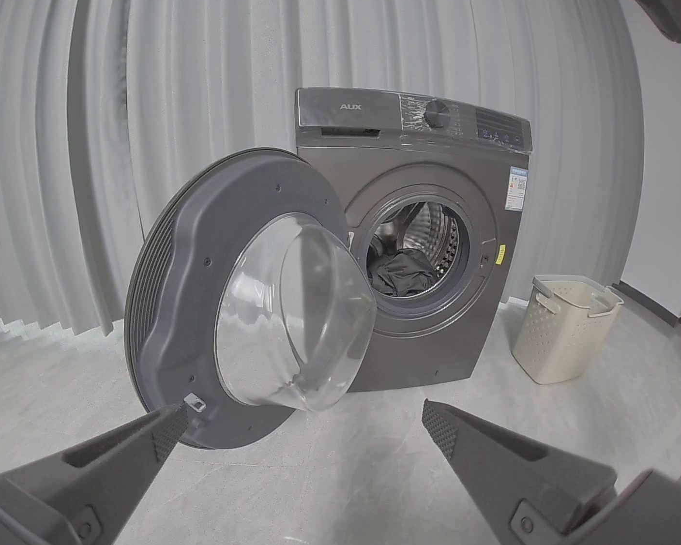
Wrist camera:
[INFO] the drum near (407, 271) camera range (centimeters): 74.7
[INFO] nearer to lens (point (231, 200) / point (468, 189)): point (231, 200)
[INFO] point (265, 349) depth from viewpoint (centimeters): 25.0
[INFO] which nearer point (365, 132) vs point (219, 68): point (365, 132)
[INFO] point (391, 372) z distance from camera (centimeters): 75.1
[INFO] est. distance the drum near (407, 271) to point (140, 410) (centimeters): 96.9
